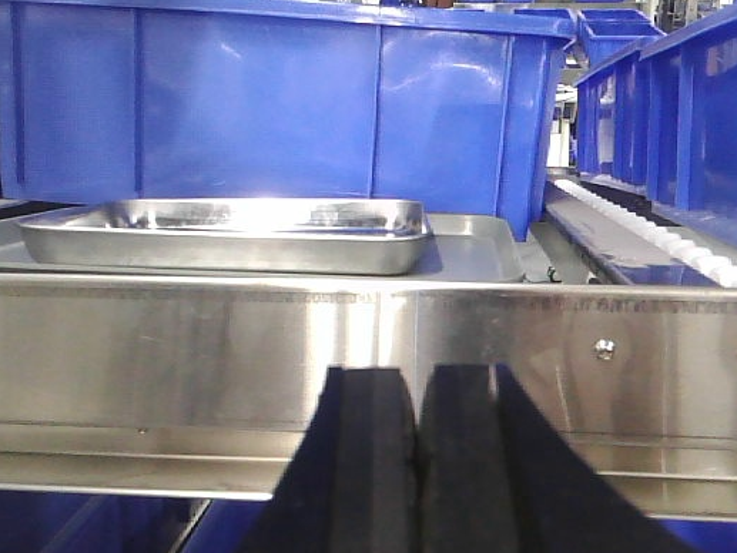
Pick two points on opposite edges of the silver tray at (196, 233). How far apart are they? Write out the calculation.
Actual size ~ 21.5 cm
Edges: (23, 231), (428, 238)
Size in the image = sqrt((428 - 23)**2 + (238 - 231)**2) = 405 px
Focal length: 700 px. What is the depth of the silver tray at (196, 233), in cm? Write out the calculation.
Depth = focal length * actual size / size in the image = 700 * 21.5 / 405 = 37.2 cm
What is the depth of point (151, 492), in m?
0.304
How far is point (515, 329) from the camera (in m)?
0.285
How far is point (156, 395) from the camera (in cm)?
28.6
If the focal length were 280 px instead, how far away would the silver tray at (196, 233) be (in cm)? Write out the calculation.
Depth = focal length * actual size / size in the image = 280 * 21.5 / 405 = 14.9 cm
